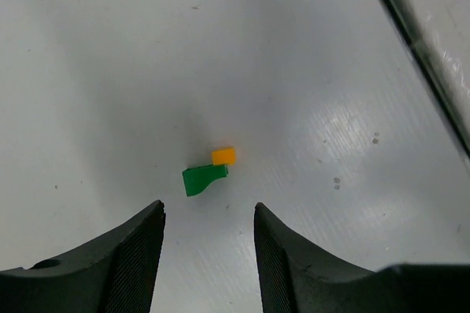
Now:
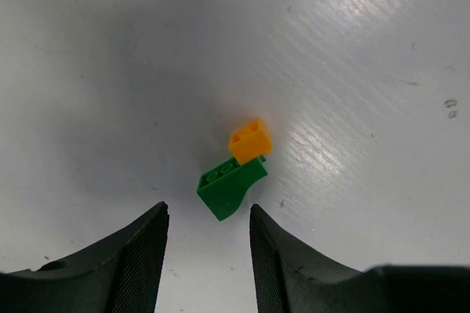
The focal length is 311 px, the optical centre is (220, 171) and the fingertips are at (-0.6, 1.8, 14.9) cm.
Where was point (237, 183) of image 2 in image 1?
[207, 175]
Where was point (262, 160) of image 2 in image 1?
[226, 167]
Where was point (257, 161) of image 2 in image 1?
[223, 166]
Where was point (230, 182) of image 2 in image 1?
[203, 173]
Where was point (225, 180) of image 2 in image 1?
[200, 171]
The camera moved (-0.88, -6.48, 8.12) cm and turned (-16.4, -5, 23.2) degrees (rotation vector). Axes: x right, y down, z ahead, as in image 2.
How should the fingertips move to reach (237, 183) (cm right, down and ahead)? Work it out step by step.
Match in image 1: (207, 175)
Lens distortion: small
With the camera's turn undone = (207, 175) rotated by (16.4, 5, -23.2) degrees = (218, 86)
Disparity in y = 86 - 183 = -97 px
Pixels from centre = 86 - 171 = -85 px
Depth = (focal length * move down - pixels from centre * move ahead) / disparity = (311 * (-6.48) - (-85) * 8.12) / (-97) = (-2015.28 - (-690.2)) / (-97) = -1325.08 / (-97) = 13.7 cm
Right of the camera = (x - centre x) * depth / focal length = (237 - 220) * 13.7 / 311 = 0.7 cm
Down from the camera = (y - centre y) * depth / focal length = (183 - 171) * 13.7 / 311 = 0.5 cm
From the fingertips = (right, down, depth) - fingertips = (0.7, 0.5, 13.7) - (-0.6, 1.8, 14.9) = (1.3, -1.3, -1.2) cm
If I closed now, would that point be between the fingertips? maybe
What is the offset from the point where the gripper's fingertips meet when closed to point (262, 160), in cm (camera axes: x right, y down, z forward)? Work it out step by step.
Match in image 1: (226, 167)
Lens distortion: small
With the camera's turn undone = (226, 167) rotated by (16.4, 5, -23.2) degrees = (233, 69)
Disparity in y = 69 - 160 = -91 px
Pixels from centre = 69 - 171 = -102 px
Depth = (focal length * move down - pixels from centre * move ahead) / disparity = (311 * (-6.48) - (-102) * 8.12) / (-91) = (-2015.28 - (-828.24)) / (-91) = -1187.04 / (-91) = 13.0 cm
Right of the camera = (x - centre x) * depth / focal length = (262 - 220) * 13.0 / 311 = 1.8 cm
Down from the camera = (y - centre y) * depth / focal length = (160 - 171) * 13.0 / 311 = -0.5 cm
From the fingertips = (right, down, depth) - fingertips = (1.8, -0.5, 13.0) - (-0.6, 1.8, 14.9) = (2.4, -2.3, -1.9) cm
If I closed now, would that point be between the fingertips? no
